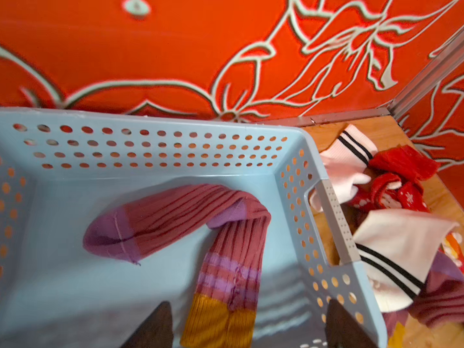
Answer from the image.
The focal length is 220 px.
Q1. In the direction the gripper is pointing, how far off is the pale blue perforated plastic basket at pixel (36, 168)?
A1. ~13.0 centimeters.

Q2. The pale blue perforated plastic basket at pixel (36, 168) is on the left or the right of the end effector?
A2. Left.

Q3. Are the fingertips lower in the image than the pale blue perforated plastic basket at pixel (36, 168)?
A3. Yes.

